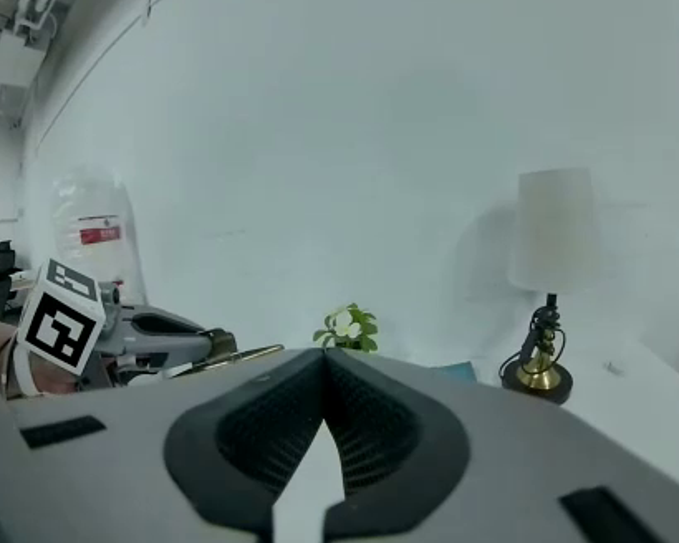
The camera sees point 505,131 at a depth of 39.3 cm.
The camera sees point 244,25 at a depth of 49.7 cm.
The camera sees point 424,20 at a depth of 36.8 cm.
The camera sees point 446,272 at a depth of 50.8 cm.
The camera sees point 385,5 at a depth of 38.0 cm.
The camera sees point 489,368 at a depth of 51.0 cm.
